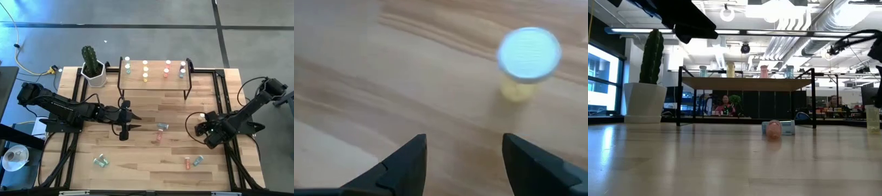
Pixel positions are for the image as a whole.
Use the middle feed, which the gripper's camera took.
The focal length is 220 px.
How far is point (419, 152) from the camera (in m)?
0.084
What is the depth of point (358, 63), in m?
0.192
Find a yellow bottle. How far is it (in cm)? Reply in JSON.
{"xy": [528, 57], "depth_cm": 10.1}
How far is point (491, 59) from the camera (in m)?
0.170
